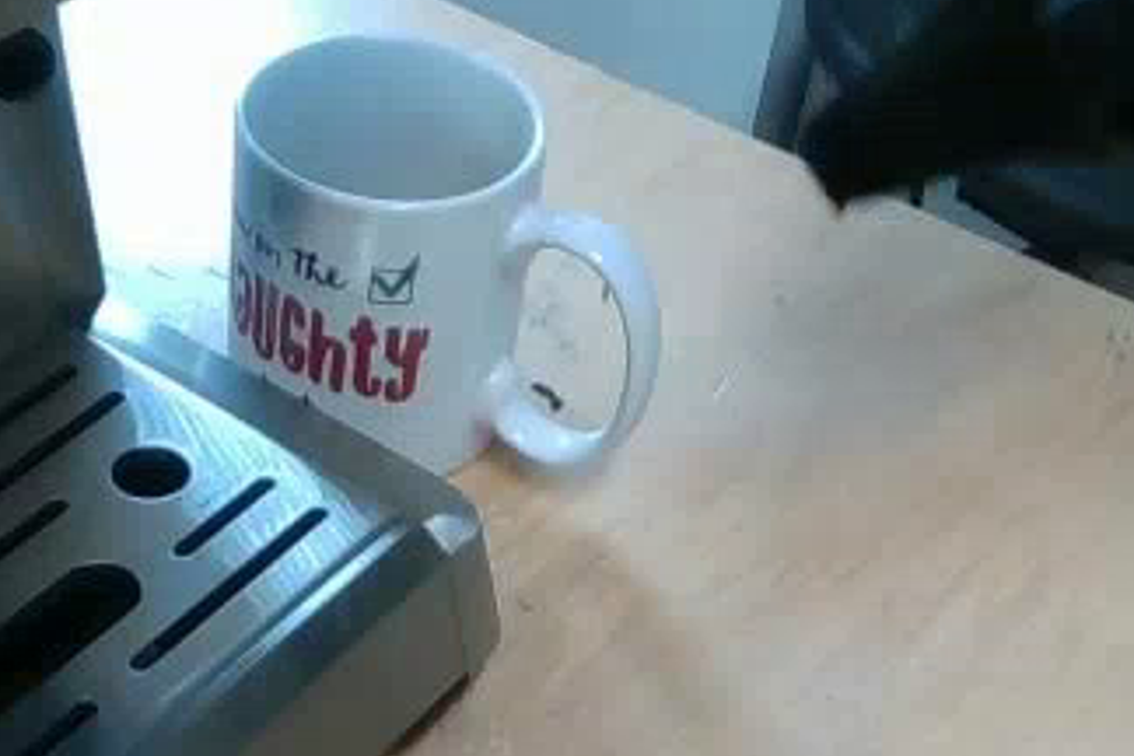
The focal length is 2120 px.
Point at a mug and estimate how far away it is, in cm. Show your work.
Location: (386, 236)
Opposite edges: (234, 244), (646, 266)
Span in pixels = sqrt((646 - 234)**2 + (266 - 244)**2) = 413 px
Actual span ~ 10.6 cm
Distance from the camera = focal length * actual span / span in pixels = 2120 * 10.6 / 413 = 54.4 cm
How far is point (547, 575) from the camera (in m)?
0.562
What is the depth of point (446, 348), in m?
0.547
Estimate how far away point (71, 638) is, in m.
0.461
